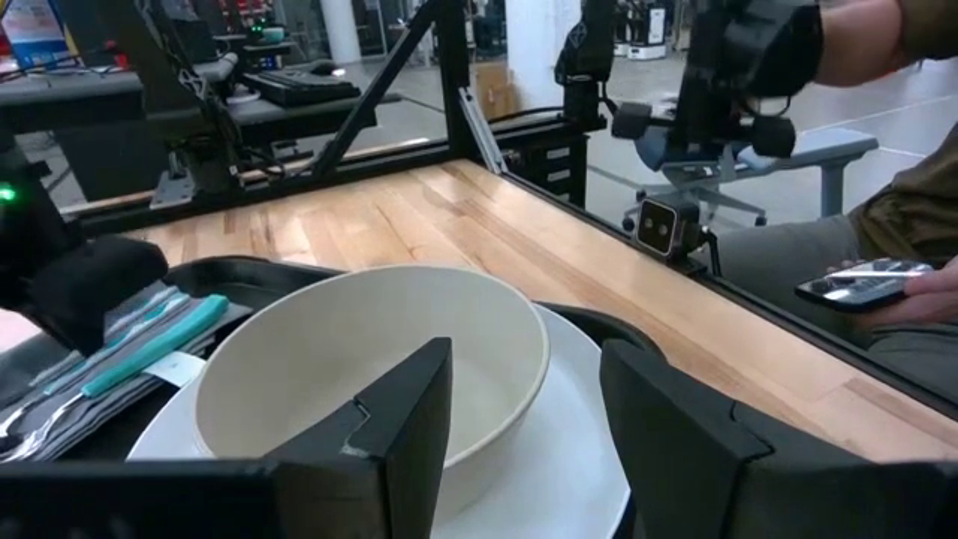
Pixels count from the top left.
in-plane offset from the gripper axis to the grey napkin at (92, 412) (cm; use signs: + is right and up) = -26.0, -13.2
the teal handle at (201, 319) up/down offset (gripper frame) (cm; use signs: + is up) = -10.6
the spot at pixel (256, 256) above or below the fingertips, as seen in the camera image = above
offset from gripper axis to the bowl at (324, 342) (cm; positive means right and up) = -11.2, -9.0
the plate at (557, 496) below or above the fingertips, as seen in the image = below
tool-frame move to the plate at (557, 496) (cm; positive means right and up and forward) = 2.7, -13.2, 9.3
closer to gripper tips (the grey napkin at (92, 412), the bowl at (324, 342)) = bowl
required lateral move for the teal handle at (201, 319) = left
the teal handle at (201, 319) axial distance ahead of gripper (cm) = 24.3
